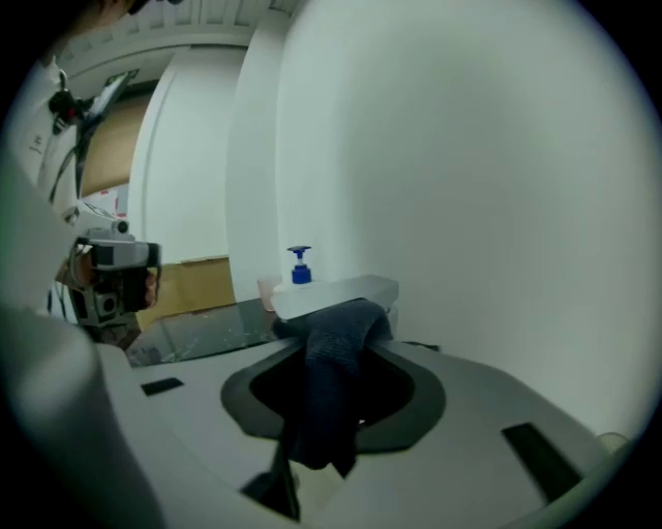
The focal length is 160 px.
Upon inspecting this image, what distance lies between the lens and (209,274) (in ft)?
2.253

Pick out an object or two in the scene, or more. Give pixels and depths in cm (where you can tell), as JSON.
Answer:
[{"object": "dark cloth", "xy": [328, 386], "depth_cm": 7.6}, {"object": "faucet", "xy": [339, 292]}]

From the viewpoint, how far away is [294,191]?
43.8 centimetres

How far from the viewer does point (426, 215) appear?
150mm

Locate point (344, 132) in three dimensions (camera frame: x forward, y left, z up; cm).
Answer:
(23.2, -2.3, 22.6)

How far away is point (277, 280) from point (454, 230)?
0.442m

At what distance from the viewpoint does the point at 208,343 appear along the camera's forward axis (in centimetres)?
27.2

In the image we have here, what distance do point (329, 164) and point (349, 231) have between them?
0.482ft

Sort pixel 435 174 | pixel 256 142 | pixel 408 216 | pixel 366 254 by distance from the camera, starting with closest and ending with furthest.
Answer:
pixel 435 174 < pixel 408 216 < pixel 366 254 < pixel 256 142

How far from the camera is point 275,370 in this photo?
0.214 feet

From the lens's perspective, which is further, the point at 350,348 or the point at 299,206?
the point at 299,206

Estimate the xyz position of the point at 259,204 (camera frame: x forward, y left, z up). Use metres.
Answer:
(0.563, 0.286, 0.219)

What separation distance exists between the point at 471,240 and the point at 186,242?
1.033m

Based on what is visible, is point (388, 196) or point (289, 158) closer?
point (388, 196)

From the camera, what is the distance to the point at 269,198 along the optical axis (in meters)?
0.579

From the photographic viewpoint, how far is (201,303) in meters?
0.667

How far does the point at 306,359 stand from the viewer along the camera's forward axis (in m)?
0.082

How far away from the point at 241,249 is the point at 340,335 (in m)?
0.588
